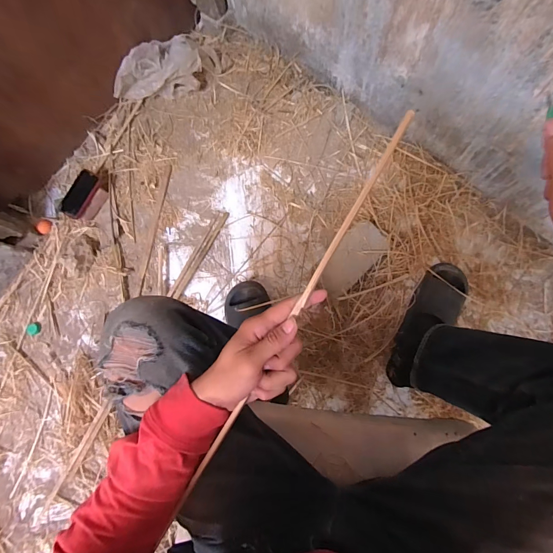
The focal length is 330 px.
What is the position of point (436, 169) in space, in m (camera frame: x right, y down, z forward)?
(0.442, -0.294, 0.878)

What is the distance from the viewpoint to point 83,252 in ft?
3.000

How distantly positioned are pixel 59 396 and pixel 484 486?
38.68 inches

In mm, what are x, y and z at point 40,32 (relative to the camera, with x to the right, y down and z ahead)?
(-520, -541, 779)

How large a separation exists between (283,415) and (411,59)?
30.74 inches

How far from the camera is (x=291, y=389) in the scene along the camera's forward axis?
0.833 m

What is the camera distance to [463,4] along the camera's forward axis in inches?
21.55

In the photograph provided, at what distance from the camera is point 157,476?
1.143ft

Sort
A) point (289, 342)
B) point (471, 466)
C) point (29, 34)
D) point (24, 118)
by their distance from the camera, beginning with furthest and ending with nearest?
point (24, 118) → point (29, 34) → point (471, 466) → point (289, 342)

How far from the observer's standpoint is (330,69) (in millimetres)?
898

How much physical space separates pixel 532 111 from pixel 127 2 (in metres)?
0.986

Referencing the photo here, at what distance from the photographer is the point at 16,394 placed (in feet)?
3.018

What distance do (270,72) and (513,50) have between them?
0.652m

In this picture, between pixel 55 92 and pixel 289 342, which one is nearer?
pixel 289 342

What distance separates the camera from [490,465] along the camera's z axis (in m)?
0.371

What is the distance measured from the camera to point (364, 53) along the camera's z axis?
2.538 ft

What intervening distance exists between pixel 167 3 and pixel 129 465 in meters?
1.138

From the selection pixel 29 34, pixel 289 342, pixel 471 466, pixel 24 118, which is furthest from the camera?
pixel 24 118

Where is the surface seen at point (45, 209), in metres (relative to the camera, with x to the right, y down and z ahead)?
(-0.672, -0.195, 1.007)

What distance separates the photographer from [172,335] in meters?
0.391

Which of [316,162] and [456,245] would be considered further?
[316,162]

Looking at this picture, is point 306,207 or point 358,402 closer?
point 358,402

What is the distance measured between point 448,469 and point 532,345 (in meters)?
0.215
